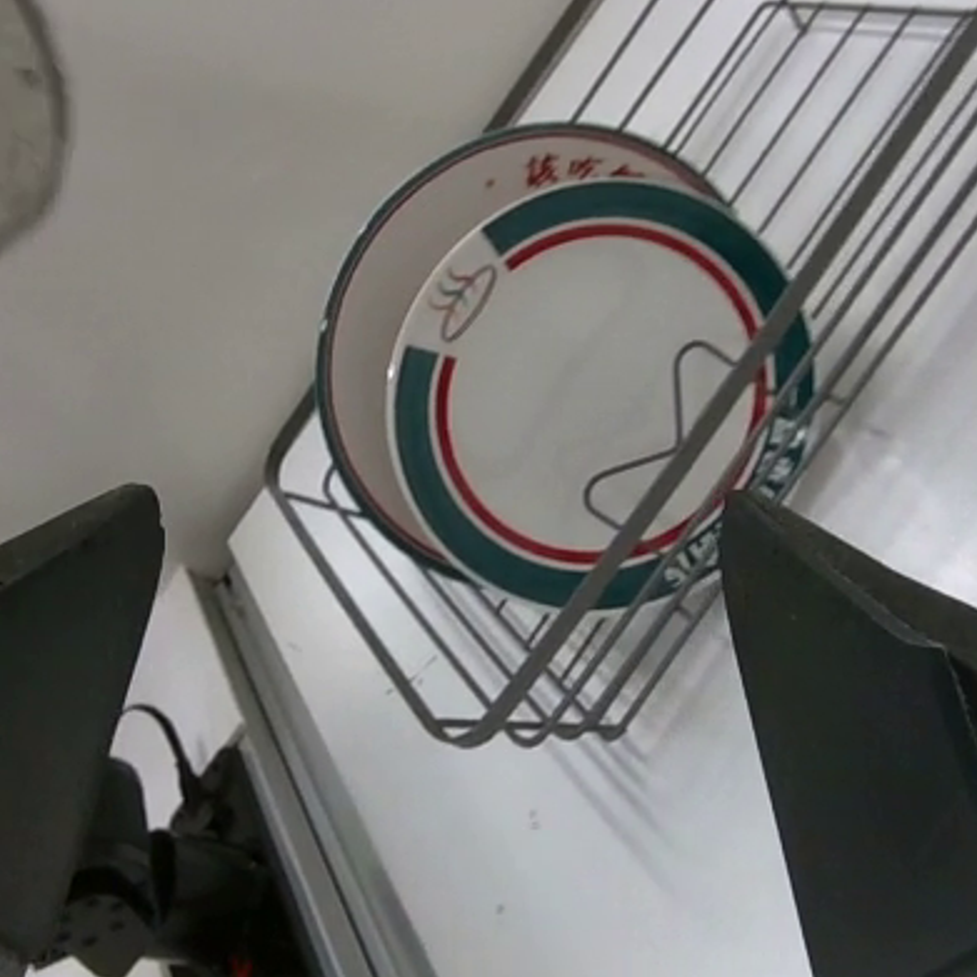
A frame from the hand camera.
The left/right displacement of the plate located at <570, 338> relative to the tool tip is 4.3 cm right.
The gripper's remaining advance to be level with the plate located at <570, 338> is 18.8 cm.
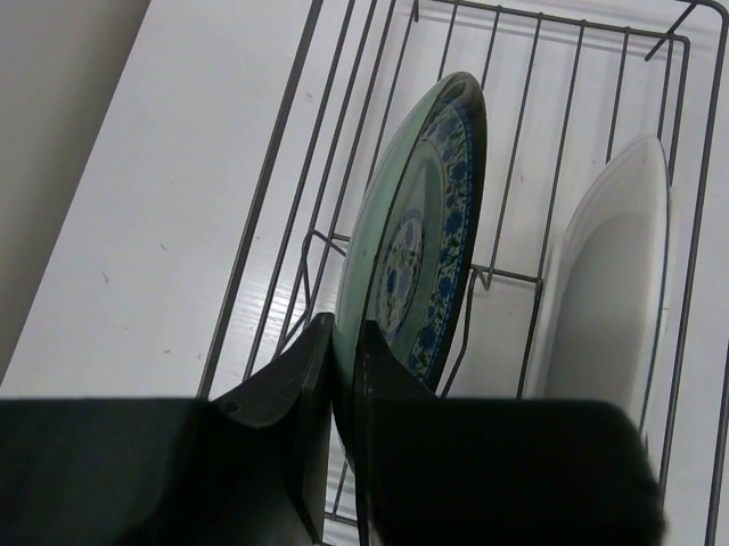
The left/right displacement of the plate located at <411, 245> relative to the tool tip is 2.5 cm right.
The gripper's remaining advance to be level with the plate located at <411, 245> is 4.8 cm.
